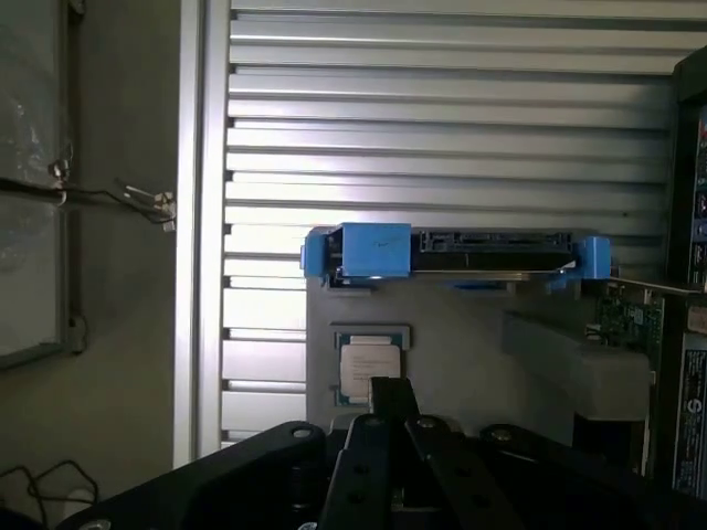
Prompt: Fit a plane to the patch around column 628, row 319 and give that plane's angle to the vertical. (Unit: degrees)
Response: ~7 degrees

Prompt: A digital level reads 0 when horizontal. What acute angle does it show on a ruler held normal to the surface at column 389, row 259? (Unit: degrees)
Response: ~81 degrees

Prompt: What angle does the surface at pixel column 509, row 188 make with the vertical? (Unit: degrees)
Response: ~90 degrees

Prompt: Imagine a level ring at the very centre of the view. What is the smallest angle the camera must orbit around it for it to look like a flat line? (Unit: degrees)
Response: ~88 degrees

